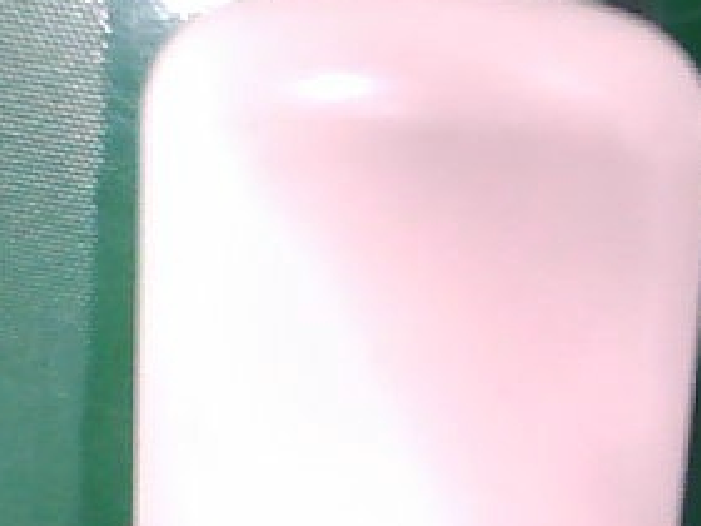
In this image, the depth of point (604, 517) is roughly 92 millimetres.
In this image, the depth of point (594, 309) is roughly 89 millimetres.
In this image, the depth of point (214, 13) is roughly 95 millimetres.
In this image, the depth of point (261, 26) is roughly 90 millimetres.
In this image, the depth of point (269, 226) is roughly 88 millimetres.
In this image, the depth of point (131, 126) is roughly 197 millimetres.
